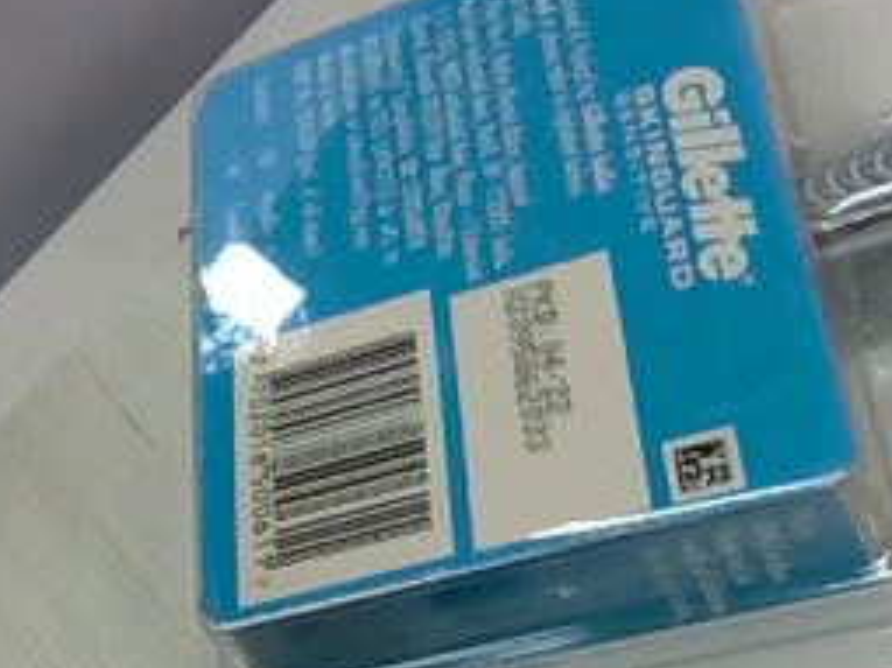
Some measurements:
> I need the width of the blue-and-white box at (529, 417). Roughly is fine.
Around 7 cm.
